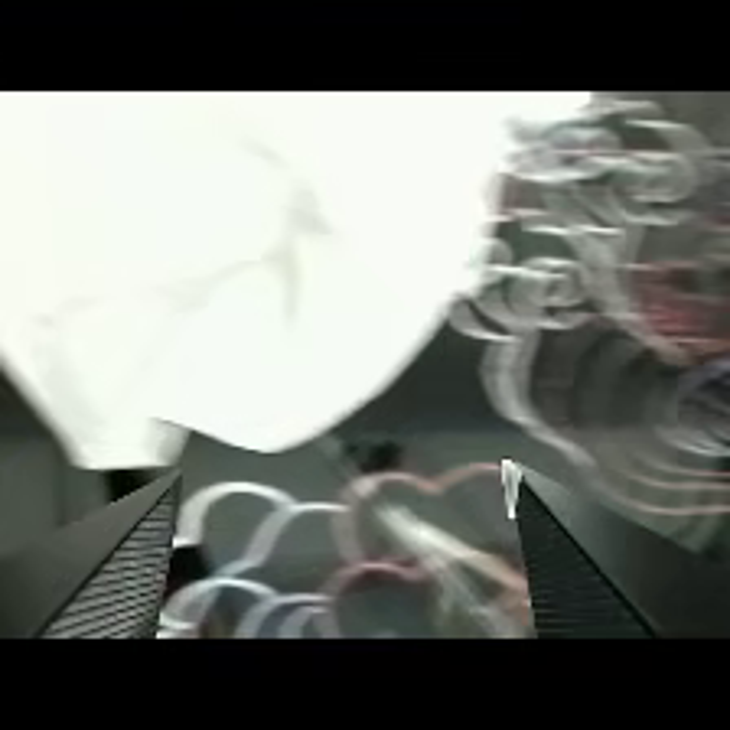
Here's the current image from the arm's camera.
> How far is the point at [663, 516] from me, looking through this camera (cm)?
42.6
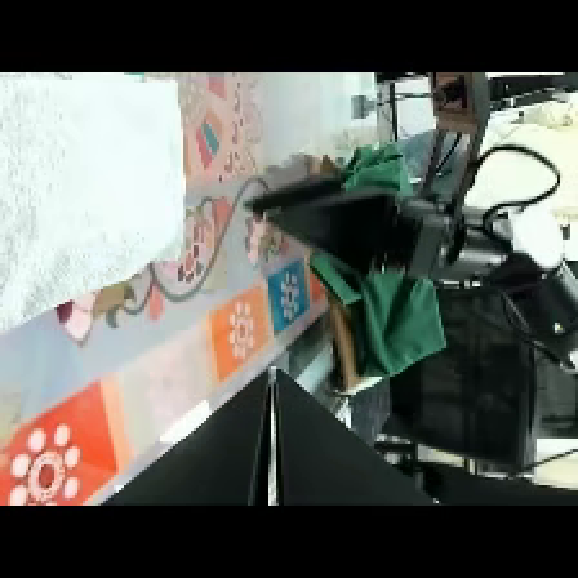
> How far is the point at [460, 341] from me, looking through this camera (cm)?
168.8
